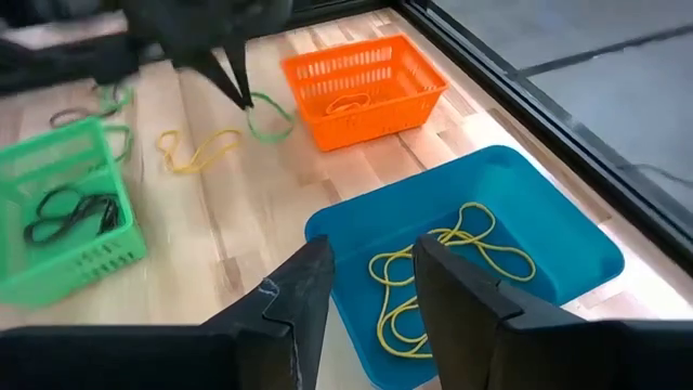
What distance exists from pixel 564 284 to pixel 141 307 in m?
0.333

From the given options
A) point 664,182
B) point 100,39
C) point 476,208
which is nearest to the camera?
point 476,208

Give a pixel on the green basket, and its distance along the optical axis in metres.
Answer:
(65, 217), 0.329 metres

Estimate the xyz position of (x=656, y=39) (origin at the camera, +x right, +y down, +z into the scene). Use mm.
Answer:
(1809, -881, 2024)

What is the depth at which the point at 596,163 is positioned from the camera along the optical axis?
337mm

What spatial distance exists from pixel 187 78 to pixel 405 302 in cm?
40.0

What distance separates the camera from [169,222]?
1.080ft

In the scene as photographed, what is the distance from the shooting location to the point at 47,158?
0.333 meters

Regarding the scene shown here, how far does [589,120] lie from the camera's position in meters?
1.621

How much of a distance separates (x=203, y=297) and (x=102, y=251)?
83 mm

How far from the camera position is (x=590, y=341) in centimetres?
4.2

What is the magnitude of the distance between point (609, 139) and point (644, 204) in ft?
5.112

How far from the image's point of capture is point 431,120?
1.330ft

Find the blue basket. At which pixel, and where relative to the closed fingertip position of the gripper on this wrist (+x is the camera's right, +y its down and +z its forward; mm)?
(476, 238), offset (103, 22, 193)

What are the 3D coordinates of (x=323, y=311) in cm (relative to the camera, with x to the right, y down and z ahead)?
(-0.5, 2.9, 8.6)

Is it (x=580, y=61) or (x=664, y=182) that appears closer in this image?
(x=664, y=182)

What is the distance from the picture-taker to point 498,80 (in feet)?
1.381

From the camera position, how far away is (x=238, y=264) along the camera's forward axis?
11.84 inches

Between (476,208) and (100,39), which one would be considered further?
(100,39)
